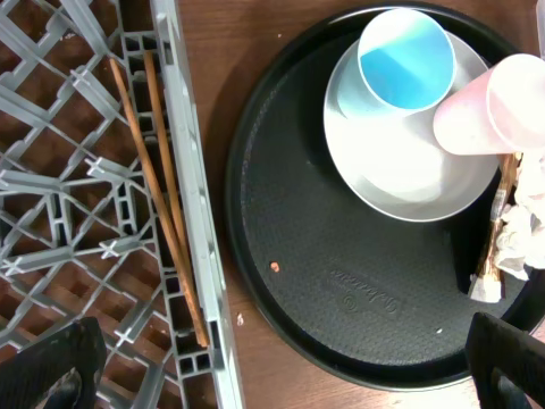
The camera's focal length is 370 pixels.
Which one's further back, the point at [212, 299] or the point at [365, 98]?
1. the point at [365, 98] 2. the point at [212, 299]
1
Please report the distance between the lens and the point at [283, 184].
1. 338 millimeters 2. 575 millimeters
1
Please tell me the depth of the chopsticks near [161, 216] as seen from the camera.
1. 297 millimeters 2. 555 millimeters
1
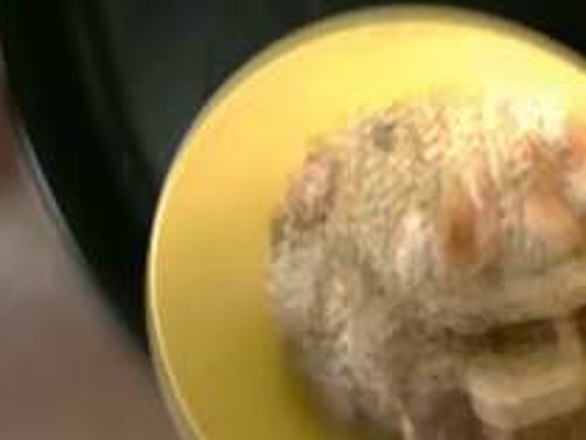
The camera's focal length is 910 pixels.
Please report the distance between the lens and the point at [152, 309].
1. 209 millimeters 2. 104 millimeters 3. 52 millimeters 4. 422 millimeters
1
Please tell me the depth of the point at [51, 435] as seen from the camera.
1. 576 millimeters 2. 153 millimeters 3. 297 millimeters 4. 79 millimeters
3
